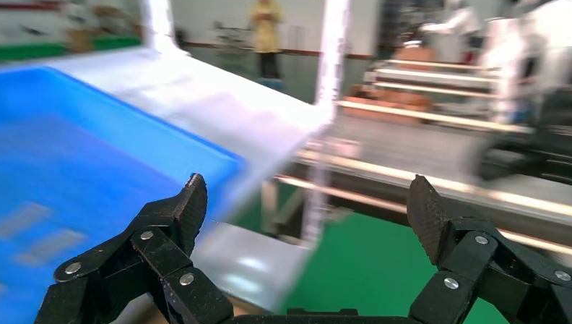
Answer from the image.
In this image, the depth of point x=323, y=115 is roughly 65.3 cm.
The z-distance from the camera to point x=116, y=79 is 64.8 cm.
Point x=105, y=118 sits 43.8 cm from the camera.
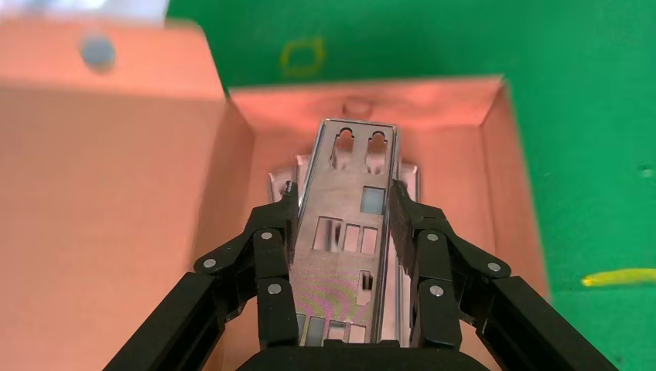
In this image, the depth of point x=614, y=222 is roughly 23.3 cm.
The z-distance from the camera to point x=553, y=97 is 27.3 cm.
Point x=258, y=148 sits 29.2 cm from the camera.
